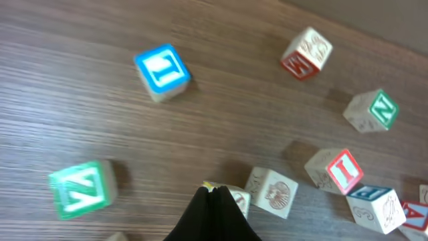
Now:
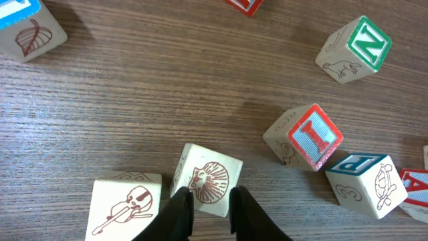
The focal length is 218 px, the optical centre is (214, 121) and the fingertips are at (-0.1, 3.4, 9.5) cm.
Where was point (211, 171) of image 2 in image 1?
[279, 188]
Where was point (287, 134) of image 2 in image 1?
[326, 168]
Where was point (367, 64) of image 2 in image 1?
[381, 124]
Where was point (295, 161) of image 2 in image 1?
[328, 186]
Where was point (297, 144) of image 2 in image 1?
[333, 175]
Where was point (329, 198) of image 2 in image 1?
[347, 216]
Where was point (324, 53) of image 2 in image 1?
[349, 109]
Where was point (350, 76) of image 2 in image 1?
[367, 129]
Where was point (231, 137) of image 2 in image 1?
[282, 165]
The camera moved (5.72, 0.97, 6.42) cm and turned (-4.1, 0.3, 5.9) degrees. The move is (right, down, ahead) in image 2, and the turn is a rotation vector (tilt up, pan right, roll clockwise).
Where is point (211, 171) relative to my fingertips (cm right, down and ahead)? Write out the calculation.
In image 1: (279, 188)
Lens distortion: small
Corrected for the turn = (279, 188) rotated by (4.1, -0.3, -5.9) degrees = (282, 164)
Disparity in x = 282 - 211 = 71 px
Pixels from centre = 282 - 214 = 68 px
Depth = (focal length × move right - pixels from centre × move ahead) / disparity = (218 × 5.72 - 68 × 6.42) / 71 = (1246.96 - 436.56) / 71 = 810.4 / 71 = 11.4 cm
Right of the camera = (x - centre x) × depth / focal length = (211 - 214) × 11.4 / 218 = -0.2 cm
Down from the camera = (y - centre y) × depth / focal length = (171 - 121) × 11.4 / 218 = 2.6 cm
Offset = (right, down, depth) - fingertips = (-0.2, 2.6, 11.4) - (-0.1, 3.4, 9.5) = (-0.1, -0.8, 1.9) cm
Is that point where the fingertips would close? no
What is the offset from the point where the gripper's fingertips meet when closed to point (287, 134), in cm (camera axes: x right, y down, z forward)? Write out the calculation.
In image 1: (326, 168)
Lens distortion: small
Corrected for the turn = (326, 168) rotated by (4.1, -0.3, -5.9) degrees = (327, 140)
Disparity in x = 327 - 287 = 40 px
Pixels from centre = 327 - 214 = 113 px
Depth = (focal length × move right - pixels from centre × move ahead) / disparity = (218 × 5.72 - 113 × 6.42) / 40 = (1246.96 - 725.46) / 40 = 521.5 / 40 = 13.0 cm
Right of the camera = (x - centre x) × depth / focal length = (287 - 214) × 13.0 / 218 = 4.4 cm
Down from the camera = (y - centre y) × depth / focal length = (134 - 121) × 13.0 / 218 = 0.8 cm
Offset = (right, down, depth) - fingertips = (4.4, 0.8, 13.0) - (-0.1, 3.4, 9.5) = (4.5, -2.6, 3.5) cm
Is that point where the fingertips would close? no
